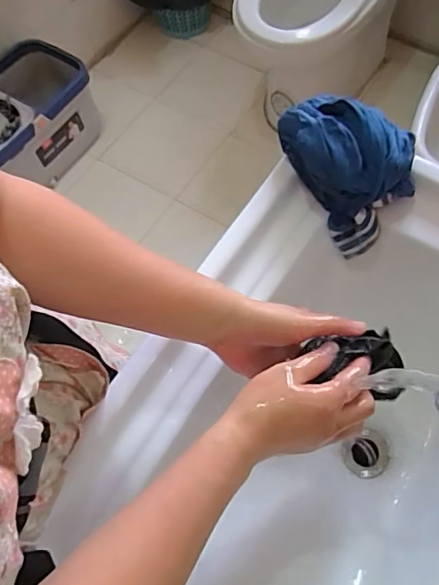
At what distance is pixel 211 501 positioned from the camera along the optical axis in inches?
13.50

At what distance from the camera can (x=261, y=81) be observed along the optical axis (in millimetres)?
1698

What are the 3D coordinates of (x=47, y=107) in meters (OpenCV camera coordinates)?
(-0.498, -0.544, 1.571)

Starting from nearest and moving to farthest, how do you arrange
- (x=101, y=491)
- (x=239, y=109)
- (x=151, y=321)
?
1. (x=151, y=321)
2. (x=101, y=491)
3. (x=239, y=109)

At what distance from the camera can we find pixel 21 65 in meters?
1.608

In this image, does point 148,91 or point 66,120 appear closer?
point 66,120

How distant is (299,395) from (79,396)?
0.204m

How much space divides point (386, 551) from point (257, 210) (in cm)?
41.2

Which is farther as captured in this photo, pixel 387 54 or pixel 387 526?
pixel 387 54

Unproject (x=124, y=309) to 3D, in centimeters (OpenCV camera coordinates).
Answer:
(-7.3, 1.4, 40.7)

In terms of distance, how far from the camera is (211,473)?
13.77 inches

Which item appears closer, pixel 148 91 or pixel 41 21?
pixel 41 21

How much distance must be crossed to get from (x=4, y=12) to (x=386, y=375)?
1.643m

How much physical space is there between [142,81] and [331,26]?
0.807 metres

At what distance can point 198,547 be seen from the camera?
0.332 meters

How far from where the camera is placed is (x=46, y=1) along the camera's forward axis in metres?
1.518

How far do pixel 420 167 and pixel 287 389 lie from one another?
1.148 feet

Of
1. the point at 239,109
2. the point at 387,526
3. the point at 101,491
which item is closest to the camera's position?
the point at 101,491

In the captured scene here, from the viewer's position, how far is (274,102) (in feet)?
5.341

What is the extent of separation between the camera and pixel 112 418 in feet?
1.596

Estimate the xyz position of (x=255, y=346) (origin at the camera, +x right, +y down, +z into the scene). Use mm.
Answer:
(32, 48, 432)

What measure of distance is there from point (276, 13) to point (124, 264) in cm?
144.0

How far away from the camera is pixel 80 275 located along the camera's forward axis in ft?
1.287
